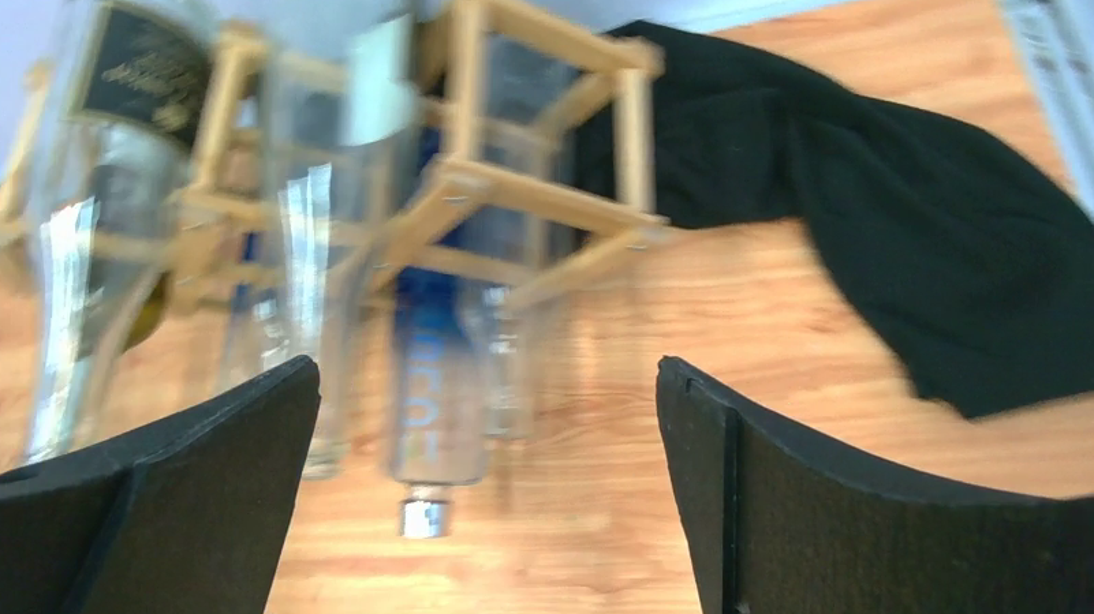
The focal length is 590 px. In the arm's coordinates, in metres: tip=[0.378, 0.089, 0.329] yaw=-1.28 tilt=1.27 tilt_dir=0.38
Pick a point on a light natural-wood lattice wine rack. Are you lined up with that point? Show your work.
Light natural-wood lattice wine rack: at (469, 183)
Where the gripper would land, going straight down: (624, 477)
Error right in the picture ≈ -0.035 m
Error up in the picture ≈ 0.109 m
Picture right, in the arm's axes = (cos(yaw), sin(yaw)) = (cos(-1.28), sin(-1.28)) = (0.287, -0.958)
Picture up, in the arm's axes = (-sin(yaw), cos(yaw)) = (0.958, 0.287)
Move = error right * picture right + error up * picture up = -0.035 * (0.287, -0.958) + 0.109 * (0.958, 0.287) = (0.094, 0.065) m
Goal = tip + move = (0.378, 0.089) + (0.094, 0.065) = (0.472, 0.154) m
Length of the move = sqrt(0.094^2 + 0.065^2) = 0.114 m
Lined up (within 0.02 m)? 0.114 >= 0.02, so no
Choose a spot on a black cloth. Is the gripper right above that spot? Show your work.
Black cloth: at (955, 238)
Where the gripper would land, going straight down: (624, 477)
Error right in the picture ≈ 0.240 m
Error up in the picture ≈ 0.149 m
Picture right, in the arm's axes = (cos(yaw), sin(yaw)) = (cos(-1.28), sin(-1.28)) = (0.287, -0.958)
Picture up, in the arm's axes = (-sin(yaw), cos(yaw)) = (0.958, 0.287)
Move = error right * picture right + error up * picture up = 0.240 * (0.287, -0.958) + 0.149 * (0.958, 0.287) = (0.212, -0.187) m
Goal = tip + move = (0.378, 0.089) + (0.212, -0.187) = (0.590, -0.098) m
Length of the move = sqrt(0.212^2 + (-0.187)^2) = 0.283 m
Lined up (within 0.02 m)? 0.283 >= 0.02, so no
